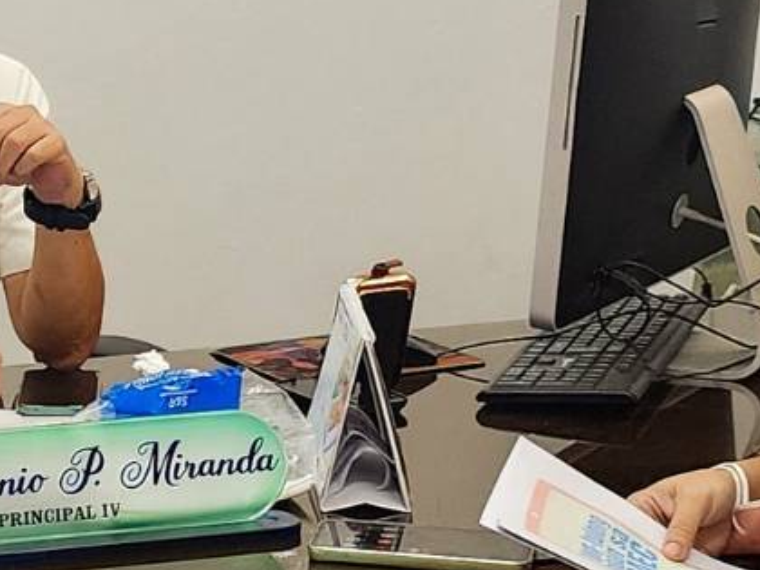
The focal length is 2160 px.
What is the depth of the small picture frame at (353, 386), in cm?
201.6
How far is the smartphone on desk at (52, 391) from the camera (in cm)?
242.6
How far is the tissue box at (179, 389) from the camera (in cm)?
204.3
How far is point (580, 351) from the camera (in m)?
2.451
